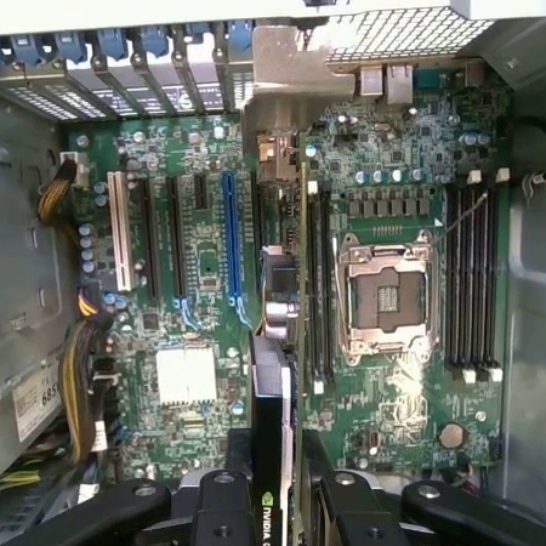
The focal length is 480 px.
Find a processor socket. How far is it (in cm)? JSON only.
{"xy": [388, 282], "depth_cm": 35.9}
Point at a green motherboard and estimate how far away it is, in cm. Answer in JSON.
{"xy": [386, 163], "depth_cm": 34.6}
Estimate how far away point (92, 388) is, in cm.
35.6
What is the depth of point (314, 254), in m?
0.36
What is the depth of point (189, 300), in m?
0.36
